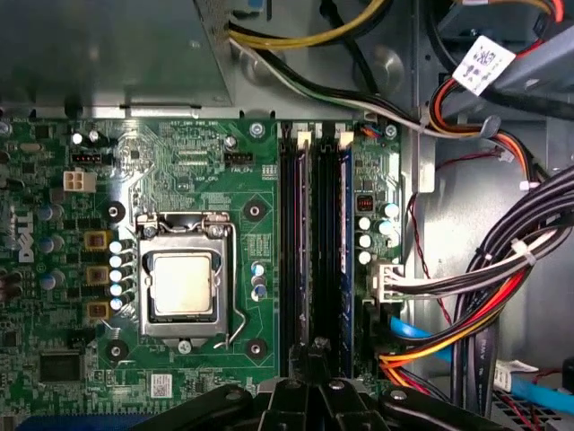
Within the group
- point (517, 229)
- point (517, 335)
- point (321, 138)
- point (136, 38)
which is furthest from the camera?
point (517, 335)

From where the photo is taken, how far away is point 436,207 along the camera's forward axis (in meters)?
0.212

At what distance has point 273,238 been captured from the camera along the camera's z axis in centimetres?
19.2

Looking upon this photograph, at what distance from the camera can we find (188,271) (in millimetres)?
185

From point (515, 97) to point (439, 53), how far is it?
33 mm

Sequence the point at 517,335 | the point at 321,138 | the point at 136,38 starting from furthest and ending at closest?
the point at 517,335
the point at 321,138
the point at 136,38

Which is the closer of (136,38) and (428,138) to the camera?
(136,38)

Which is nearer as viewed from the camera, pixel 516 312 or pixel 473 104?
pixel 473 104

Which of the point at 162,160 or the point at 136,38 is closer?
the point at 136,38

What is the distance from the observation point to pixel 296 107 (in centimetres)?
20.0

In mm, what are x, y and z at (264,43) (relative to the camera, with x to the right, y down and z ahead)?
(-10, -84, 169)

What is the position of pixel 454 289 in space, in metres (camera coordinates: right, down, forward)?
(0.072, 0.029, 0.150)

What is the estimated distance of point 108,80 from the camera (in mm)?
157

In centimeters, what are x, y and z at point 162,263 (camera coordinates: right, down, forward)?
(-6.4, 2.2, 18.4)

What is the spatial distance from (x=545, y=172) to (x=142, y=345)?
8.59 inches

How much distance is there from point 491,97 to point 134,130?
0.168 m

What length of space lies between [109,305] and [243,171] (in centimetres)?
9.9

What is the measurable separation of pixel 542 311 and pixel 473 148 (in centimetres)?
11.2

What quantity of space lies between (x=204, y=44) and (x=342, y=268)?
4.63 inches

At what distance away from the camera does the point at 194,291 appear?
0.609 ft

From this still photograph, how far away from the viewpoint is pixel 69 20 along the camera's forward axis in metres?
0.107

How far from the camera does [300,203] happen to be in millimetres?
188

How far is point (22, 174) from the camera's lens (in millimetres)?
185
